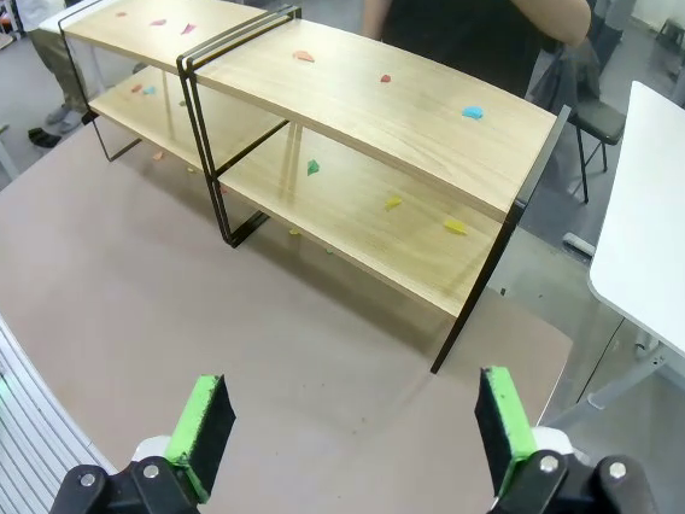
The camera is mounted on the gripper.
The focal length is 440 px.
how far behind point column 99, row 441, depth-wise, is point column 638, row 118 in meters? 0.629
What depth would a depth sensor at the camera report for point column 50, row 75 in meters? 2.624
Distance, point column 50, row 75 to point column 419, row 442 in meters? 3.563
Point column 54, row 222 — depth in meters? 0.769
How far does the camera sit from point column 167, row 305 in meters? 0.670
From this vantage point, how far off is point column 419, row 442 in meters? 0.558
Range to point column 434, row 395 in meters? 0.601
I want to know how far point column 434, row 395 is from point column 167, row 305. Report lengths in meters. 0.444
